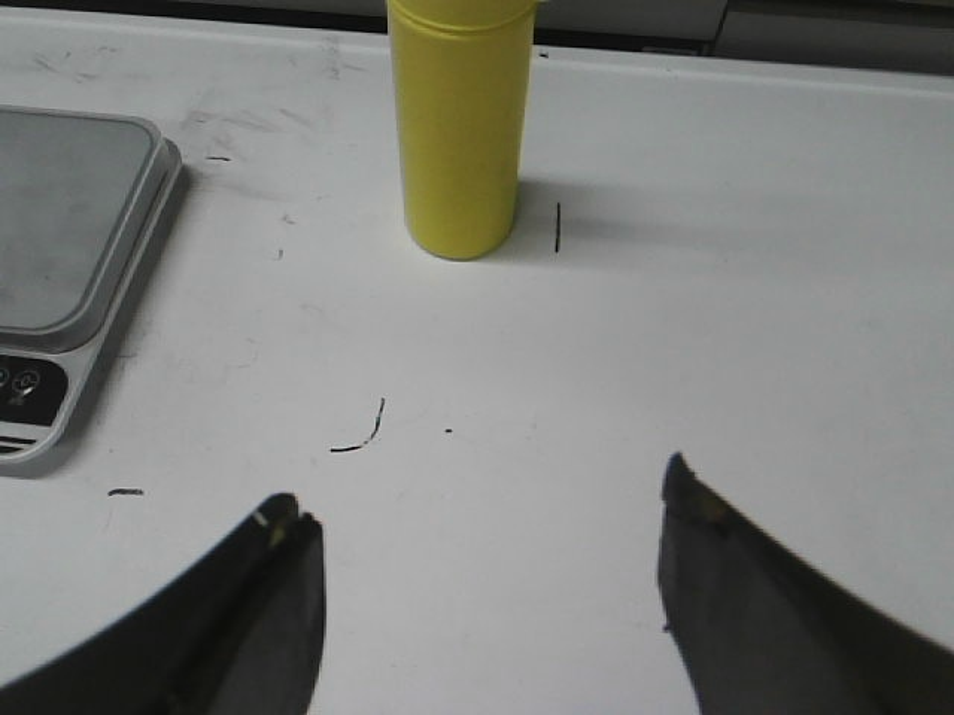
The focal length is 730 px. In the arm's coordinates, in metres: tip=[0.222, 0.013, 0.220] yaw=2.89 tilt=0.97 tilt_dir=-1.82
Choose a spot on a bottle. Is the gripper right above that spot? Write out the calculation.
Bottle: at (459, 125)
Where the gripper would land: below the picture
Offset right in the picture ≈ -0.010 m
Offset up in the picture ≈ 0.219 m
Picture right, in the arm's axes = (cos(yaw), sin(yaw)) = (cos(2.89), sin(2.89)) = (-0.969, 0.249)
Picture up, in the arm's axes = (-sin(yaw), cos(yaw)) = (-0.249, -0.969)
Move = offset right · picture right + offset up · picture up = -0.010 · (-0.969, 0.249) + 0.219 · (-0.249, -0.969) = (-0.045, -0.215) m
New position = tip + move = (0.222, 0.013) + (-0.045, -0.215) = (0.177, -0.202) m
Length of the move = √((-0.045)² + (-0.215)²) = 0.220 m
Lined up (within 0.02 m)? 0.220 ≥ 0.02, so no
